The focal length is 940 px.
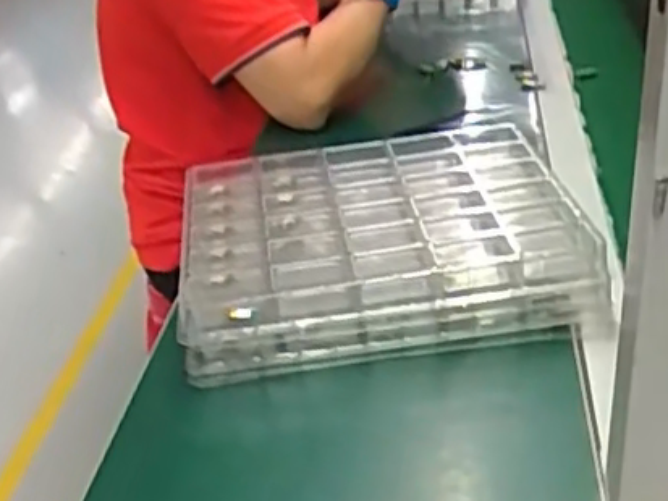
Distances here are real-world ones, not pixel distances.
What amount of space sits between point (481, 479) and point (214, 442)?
166mm

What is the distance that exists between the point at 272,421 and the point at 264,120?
0.464 meters

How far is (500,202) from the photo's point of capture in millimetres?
712

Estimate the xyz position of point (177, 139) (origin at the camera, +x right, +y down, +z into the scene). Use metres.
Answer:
(-0.176, -0.124, 1.062)

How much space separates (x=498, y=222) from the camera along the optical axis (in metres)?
0.684

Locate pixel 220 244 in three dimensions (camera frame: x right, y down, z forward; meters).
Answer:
(-0.084, -0.004, 0.707)

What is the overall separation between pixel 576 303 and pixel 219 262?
0.841 feet

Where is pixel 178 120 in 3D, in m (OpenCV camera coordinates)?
(-0.172, -0.144, 1.051)

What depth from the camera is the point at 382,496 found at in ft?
1.799

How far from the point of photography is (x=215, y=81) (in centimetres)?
102.3

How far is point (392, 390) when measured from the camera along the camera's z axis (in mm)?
636

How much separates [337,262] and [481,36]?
700 mm

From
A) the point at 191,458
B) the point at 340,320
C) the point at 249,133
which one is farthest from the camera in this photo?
the point at 249,133

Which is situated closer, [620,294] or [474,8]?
[620,294]

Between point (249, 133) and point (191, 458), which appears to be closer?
point (191, 458)

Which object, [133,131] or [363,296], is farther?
[133,131]

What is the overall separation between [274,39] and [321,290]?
16.48 inches

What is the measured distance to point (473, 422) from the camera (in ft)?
1.972

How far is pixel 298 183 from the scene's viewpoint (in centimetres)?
77.9

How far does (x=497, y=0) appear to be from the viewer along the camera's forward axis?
1.280m

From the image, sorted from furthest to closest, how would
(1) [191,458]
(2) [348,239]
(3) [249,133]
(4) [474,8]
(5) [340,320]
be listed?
(4) [474,8] → (3) [249,133] → (2) [348,239] → (5) [340,320] → (1) [191,458]

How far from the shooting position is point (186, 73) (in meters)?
1.029

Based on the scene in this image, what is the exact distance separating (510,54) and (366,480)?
68.6 cm
